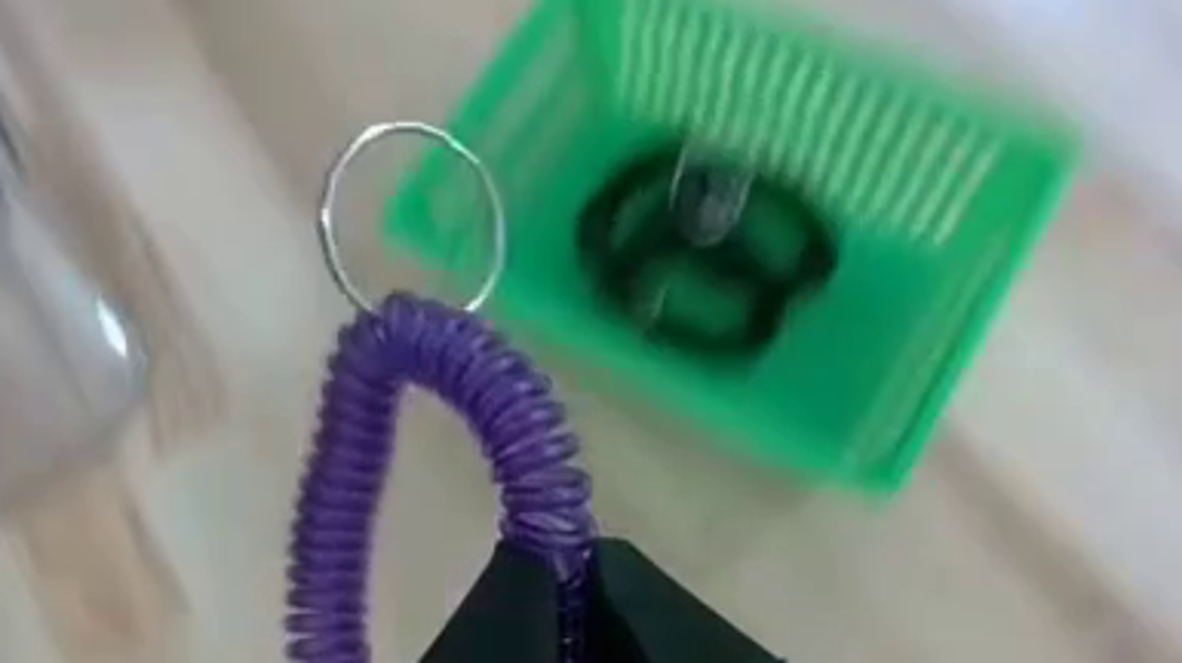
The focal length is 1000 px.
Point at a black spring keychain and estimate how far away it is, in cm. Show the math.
Position in the image: (710, 240)
Opposite edges: (623, 173), (785, 319)
Size in the image = sqrt((785 - 623)**2 + (319 - 173)**2) = 218 px
Real size ~ 6.9 cm
Distance = focal length * real size / size in the image = 1000 * 6.9 / 218 = 31.7 cm
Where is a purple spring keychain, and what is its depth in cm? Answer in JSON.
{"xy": [416, 342], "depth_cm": 11.1}
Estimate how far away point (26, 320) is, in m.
0.348
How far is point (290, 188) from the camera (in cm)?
35.1
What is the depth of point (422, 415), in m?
0.317
